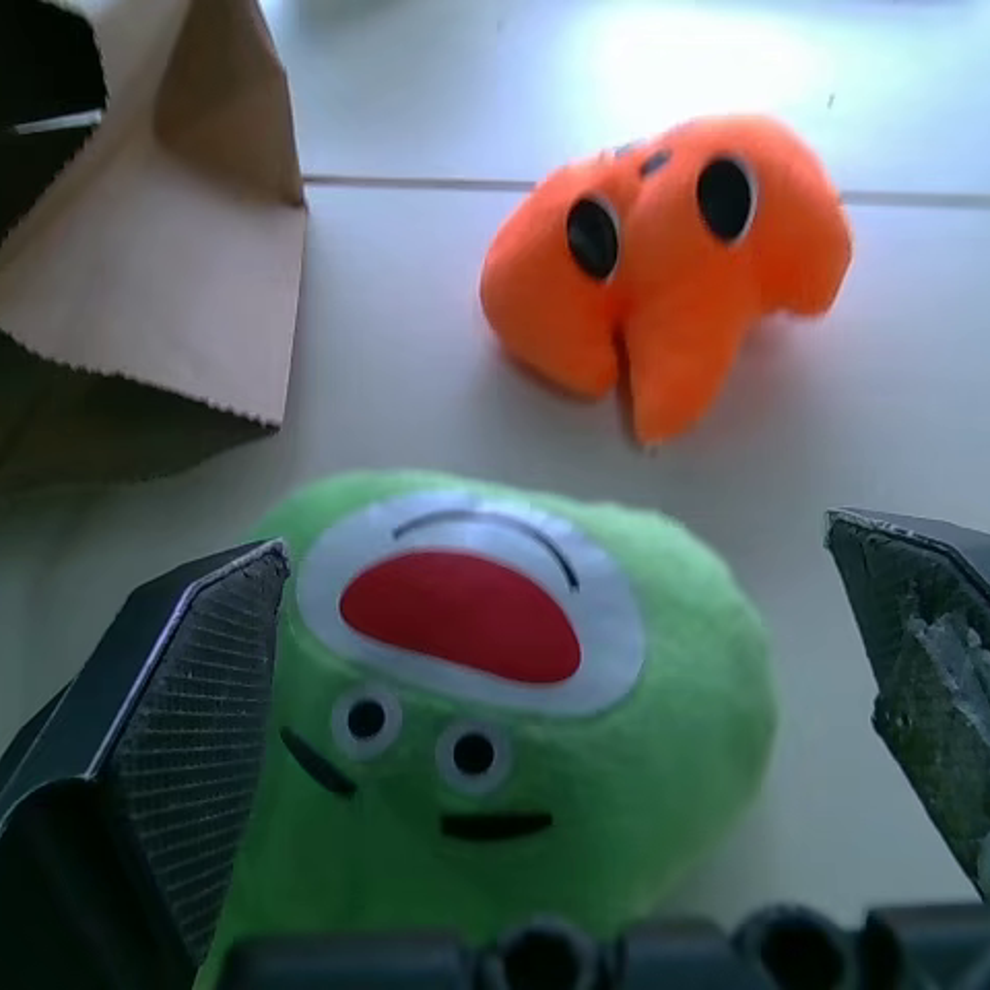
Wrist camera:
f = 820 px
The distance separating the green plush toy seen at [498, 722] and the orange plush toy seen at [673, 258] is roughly 0.123 meters.
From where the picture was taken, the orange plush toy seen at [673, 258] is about 0.189 meters away.
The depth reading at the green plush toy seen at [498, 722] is 0.111 meters.
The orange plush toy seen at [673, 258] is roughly 0.085 meters across.
